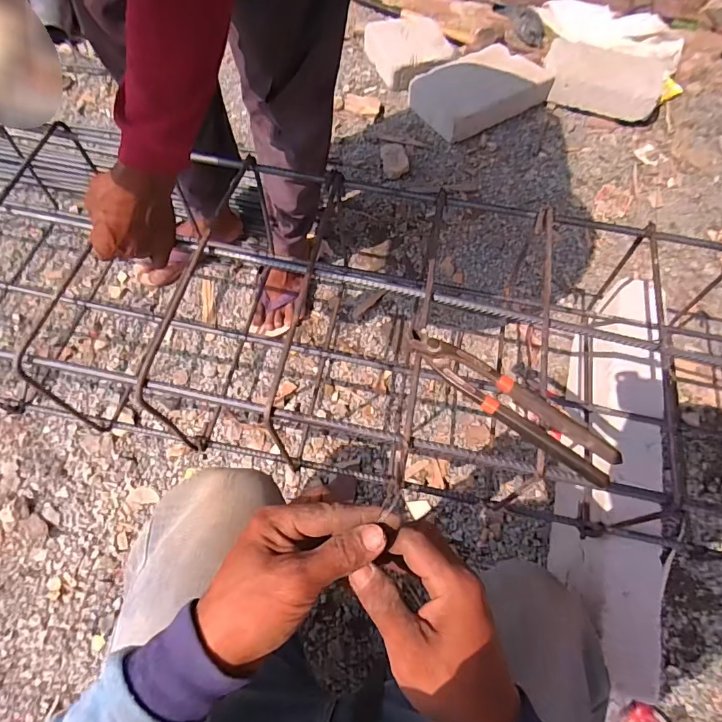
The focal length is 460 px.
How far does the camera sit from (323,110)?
716 millimetres

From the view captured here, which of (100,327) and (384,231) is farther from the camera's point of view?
(384,231)

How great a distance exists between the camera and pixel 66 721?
0.248m

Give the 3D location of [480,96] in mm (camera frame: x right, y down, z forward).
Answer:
(297, -654, 1150)

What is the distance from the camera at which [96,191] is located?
457 millimetres

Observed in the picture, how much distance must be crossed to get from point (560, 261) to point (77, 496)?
1048mm

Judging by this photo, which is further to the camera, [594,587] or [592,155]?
[592,155]

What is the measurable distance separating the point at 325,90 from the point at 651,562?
2.561ft

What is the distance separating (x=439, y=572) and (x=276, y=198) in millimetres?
704

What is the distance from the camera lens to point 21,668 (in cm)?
66.8

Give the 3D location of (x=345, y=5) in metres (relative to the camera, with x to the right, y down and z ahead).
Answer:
(-0.021, -0.468, 0.613)

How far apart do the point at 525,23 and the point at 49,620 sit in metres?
1.889

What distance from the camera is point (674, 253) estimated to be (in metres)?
1.049

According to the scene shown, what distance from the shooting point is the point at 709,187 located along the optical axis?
3.742 ft

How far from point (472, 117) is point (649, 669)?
44.78 inches

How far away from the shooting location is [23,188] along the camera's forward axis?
41.53 inches

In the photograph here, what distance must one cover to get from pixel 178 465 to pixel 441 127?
995 mm

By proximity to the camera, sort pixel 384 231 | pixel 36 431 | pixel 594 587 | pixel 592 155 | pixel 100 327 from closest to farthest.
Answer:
pixel 594 587
pixel 36 431
pixel 100 327
pixel 384 231
pixel 592 155

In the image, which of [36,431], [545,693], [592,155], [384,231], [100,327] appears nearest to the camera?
[545,693]

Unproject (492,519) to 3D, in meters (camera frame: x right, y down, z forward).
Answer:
(0.221, 0.267, 0.783)

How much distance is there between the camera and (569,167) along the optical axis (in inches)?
45.77

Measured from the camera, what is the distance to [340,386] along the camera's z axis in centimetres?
88.4

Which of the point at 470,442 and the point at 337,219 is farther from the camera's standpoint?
the point at 337,219
